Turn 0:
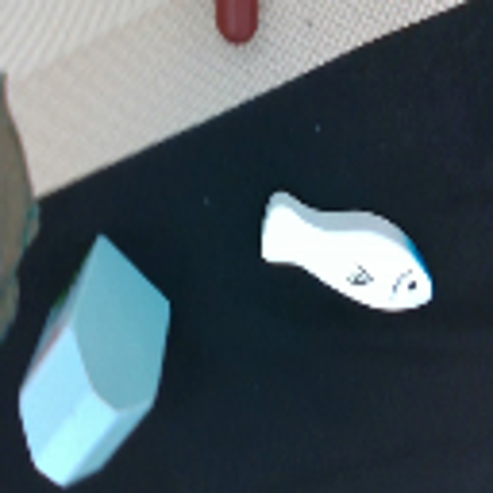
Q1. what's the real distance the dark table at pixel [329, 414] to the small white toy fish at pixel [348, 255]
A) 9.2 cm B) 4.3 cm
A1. A

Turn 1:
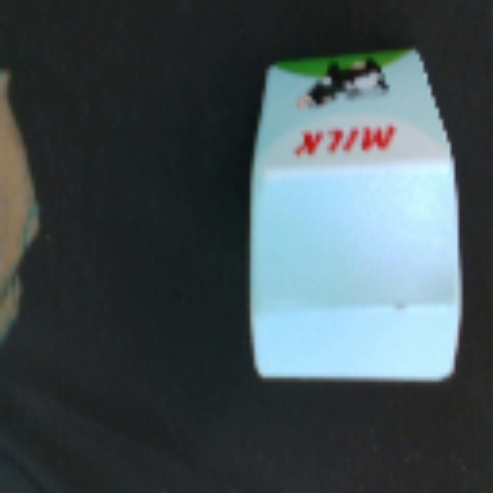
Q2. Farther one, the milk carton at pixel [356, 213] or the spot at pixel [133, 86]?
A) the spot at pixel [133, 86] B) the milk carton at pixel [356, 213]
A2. A

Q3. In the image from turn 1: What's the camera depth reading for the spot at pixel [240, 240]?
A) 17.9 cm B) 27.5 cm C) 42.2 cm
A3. A

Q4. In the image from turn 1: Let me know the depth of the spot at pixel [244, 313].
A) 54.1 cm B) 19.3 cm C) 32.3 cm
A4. B

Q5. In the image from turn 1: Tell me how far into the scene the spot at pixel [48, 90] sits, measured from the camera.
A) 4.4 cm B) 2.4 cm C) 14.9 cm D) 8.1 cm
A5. C

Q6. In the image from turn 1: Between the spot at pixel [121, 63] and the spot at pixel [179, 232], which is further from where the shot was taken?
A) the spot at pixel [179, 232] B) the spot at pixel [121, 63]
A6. A

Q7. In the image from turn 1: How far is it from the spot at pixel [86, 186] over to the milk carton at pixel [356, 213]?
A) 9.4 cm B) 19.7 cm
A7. A

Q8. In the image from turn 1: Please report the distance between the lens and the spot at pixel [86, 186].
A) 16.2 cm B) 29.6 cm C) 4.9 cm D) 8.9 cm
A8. A

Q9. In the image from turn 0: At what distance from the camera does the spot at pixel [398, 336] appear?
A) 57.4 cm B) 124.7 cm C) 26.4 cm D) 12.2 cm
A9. C

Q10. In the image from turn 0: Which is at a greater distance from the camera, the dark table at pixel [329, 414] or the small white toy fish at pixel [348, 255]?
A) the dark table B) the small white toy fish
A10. A

